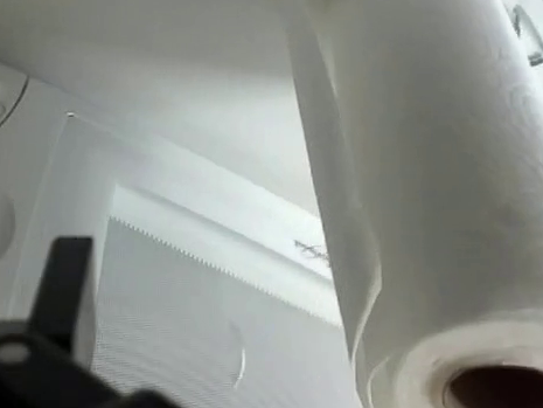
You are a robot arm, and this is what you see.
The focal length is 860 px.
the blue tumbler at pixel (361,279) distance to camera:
not in view
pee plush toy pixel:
not found
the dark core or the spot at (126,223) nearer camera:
the dark core
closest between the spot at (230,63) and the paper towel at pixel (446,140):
the paper towel at pixel (446,140)
